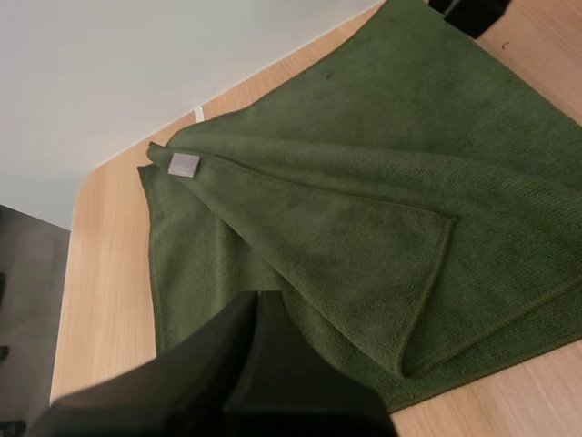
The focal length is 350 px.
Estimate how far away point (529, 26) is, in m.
0.310
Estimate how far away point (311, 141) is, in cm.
35.4
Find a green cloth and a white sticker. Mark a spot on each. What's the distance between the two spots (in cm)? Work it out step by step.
Green cloth: pixel (396, 190), depth: about 29.4 cm
White sticker: pixel (183, 164), depth: about 39.2 cm
Difference across the image: about 21.2 cm
Depth difference = 39.2 - 29.4 = 9.8 cm
Straight-line distance = sqrt(difference across the image^2 + depth difference^2) = sqrt(21.2^2 + 9.8^2) = 23.4 cm
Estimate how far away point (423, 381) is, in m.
0.230
